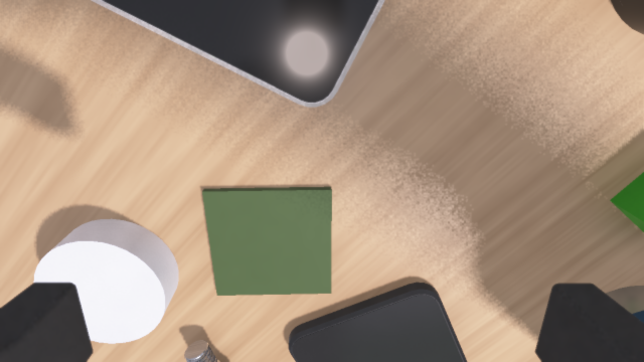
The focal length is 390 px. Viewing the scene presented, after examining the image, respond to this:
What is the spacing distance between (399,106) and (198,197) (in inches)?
3.56

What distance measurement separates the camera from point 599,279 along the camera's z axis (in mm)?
184

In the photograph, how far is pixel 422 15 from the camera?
137 millimetres

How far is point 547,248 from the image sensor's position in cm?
17.7

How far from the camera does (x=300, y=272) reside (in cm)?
17.6

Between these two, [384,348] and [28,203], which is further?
[384,348]

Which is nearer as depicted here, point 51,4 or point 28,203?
point 51,4

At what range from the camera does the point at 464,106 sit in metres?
0.150

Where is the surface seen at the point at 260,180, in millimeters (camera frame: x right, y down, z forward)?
(-26, 0, 161)

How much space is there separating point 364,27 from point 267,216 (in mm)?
83

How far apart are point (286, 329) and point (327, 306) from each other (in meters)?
0.025

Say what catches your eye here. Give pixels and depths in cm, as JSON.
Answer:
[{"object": "tile", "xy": [270, 239], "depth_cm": 16.9}, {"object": "cap", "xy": [115, 277], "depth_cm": 15.7}]

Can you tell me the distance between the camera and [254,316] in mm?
189

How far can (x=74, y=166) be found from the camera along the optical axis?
0.515ft

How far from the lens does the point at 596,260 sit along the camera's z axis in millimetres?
180

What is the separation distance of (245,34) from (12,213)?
12.7 centimetres

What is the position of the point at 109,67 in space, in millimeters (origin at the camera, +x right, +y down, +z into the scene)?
(-78, -41, 142)

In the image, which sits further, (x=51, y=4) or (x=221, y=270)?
(x=221, y=270)
